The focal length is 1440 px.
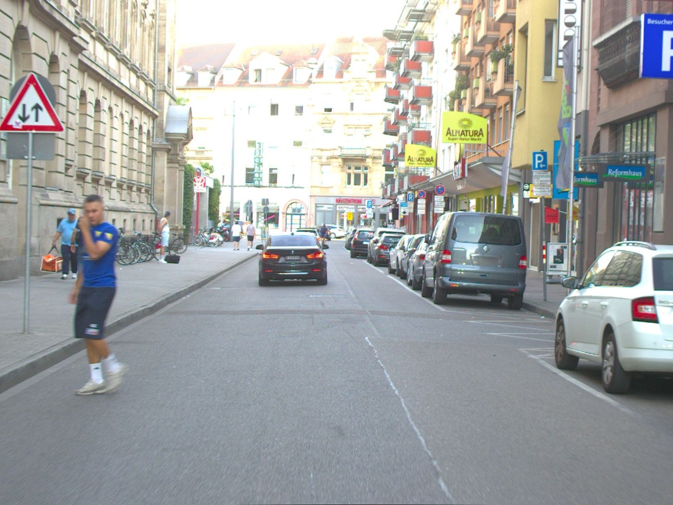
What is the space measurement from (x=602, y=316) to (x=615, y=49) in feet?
67.2

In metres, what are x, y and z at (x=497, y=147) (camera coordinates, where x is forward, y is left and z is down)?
(57.21, -6.40, -4.13)

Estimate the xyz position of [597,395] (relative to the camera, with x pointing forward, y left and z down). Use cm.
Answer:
(1364, -247, 134)

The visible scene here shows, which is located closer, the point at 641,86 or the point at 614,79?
the point at 641,86

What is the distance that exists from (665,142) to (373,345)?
15712 millimetres

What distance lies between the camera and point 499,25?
59.2 metres

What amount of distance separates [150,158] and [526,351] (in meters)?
47.6

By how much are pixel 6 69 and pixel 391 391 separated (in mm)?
19986

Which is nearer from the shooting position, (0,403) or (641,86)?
(0,403)

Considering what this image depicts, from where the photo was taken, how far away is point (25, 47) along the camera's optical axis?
35.0 m

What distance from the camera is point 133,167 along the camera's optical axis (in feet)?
196

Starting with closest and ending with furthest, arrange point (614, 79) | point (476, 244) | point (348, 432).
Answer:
point (348, 432)
point (476, 244)
point (614, 79)

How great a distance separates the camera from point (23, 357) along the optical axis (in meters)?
14.7

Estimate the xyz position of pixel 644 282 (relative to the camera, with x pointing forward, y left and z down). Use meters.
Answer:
(13.57, -2.90, 0.28)

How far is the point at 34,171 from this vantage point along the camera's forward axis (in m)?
35.5

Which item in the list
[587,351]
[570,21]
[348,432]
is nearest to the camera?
[348,432]

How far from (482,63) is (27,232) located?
4147 centimetres

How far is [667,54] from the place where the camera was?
27067 mm

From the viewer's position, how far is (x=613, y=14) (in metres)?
38.1

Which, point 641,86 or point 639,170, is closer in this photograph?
point 639,170

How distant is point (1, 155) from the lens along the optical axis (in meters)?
30.9

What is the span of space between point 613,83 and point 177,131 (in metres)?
36.4

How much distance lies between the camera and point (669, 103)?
30.1 metres
